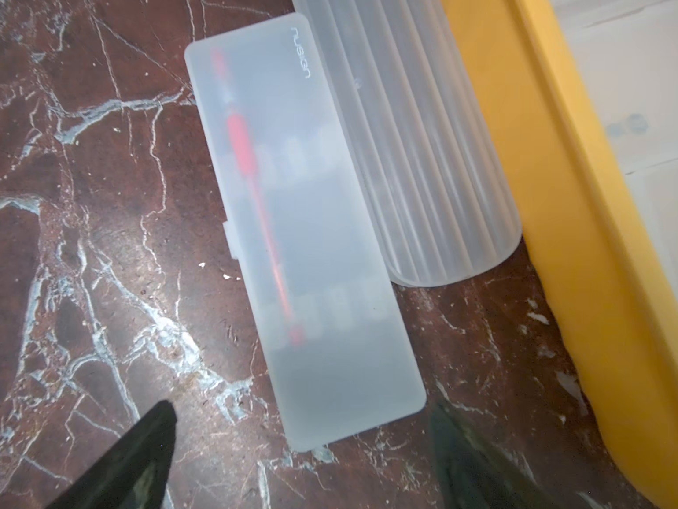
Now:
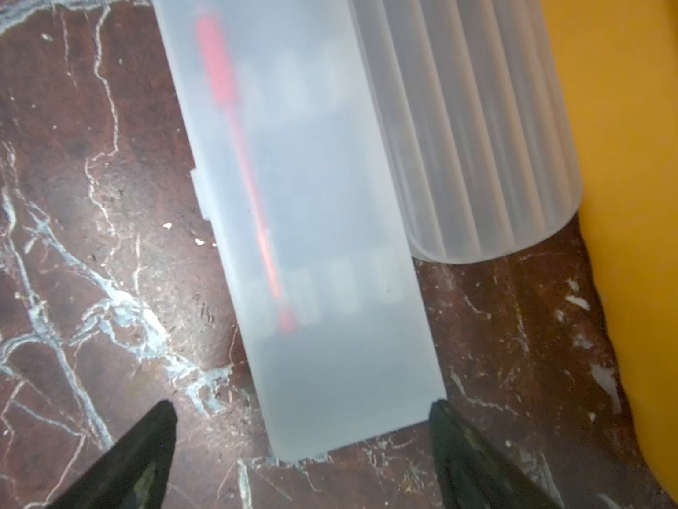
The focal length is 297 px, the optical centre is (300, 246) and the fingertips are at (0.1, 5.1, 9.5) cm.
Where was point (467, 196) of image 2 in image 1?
[433, 234]
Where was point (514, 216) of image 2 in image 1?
[471, 248]
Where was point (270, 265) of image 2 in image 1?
[282, 292]
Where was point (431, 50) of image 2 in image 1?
[396, 127]
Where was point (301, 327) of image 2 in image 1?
[308, 340]
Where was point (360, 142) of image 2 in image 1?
[347, 196]
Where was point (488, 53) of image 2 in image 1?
[440, 127]
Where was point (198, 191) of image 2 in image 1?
[228, 237]
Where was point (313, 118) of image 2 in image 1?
[312, 181]
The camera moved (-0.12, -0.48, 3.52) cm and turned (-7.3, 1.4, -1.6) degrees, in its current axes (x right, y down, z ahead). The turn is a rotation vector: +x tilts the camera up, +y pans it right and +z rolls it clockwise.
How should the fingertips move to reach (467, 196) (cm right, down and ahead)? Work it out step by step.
Match in image 1: (433, 234)
Lens distortion: small
Without the rotation = (433, 234) rotated by (7.3, -1.4, 1.6) degrees = (427, 200)
Shift in x = 427 - 467 = -40 px
Pixels from centre = 427 - 300 = 127 px
Depth = (focal length × move right - pixels from centre × move ahead) / shift = (297 × (-0.12) - 127 × 3.52) / (-40) = (-35.64 - 447.04) / (-40) = -482.68 / (-40) = 12.1 cm
Right of the camera = (x - centre x) × depth / focal length = (467 - 300) × 12.1 / 297 = 6.8 cm
Down from the camera = (y - centre y) × depth / focal length = (196 - 246) × 12.1 / 297 = -2.0 cm
Offset = (right, down, depth) - fingertips = (6.8, -2.0, 12.1) - (0.1, 5.1, 9.5) = (6.7, -7.1, 2.6) cm
Would closing now pinch that exact spot? no
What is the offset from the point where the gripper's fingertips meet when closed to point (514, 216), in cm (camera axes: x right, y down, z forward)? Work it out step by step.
Match in image 1: (471, 248)
Lens distortion: small
Without the rotation = (471, 248) rotated by (7.3, -1.4, 1.6) degrees = (463, 215)
Shift in x = 463 - 514 = -51 px
Pixels from centre = 463 - 300 = 163 px
Depth = (focal length × move right - pixels from centre × move ahead) / shift = (297 × (-0.12) - 163 × 3.52) / (-51) = (-35.64 - 573.76) / (-51) = -609.4 / (-51) = 11.9 cm
Right of the camera = (x - centre x) × depth / focal length = (514 - 300) × 11.9 / 297 = 8.6 cm
Down from the camera = (y - centre y) × depth / focal length = (216 - 246) × 11.9 / 297 = -1.2 cm
Offset = (right, down, depth) - fingertips = (8.6, -1.2, 11.9) - (0.1, 5.1, 9.5) = (8.5, -6.3, 2.4) cm
Would closing now pinch that exact spot? no
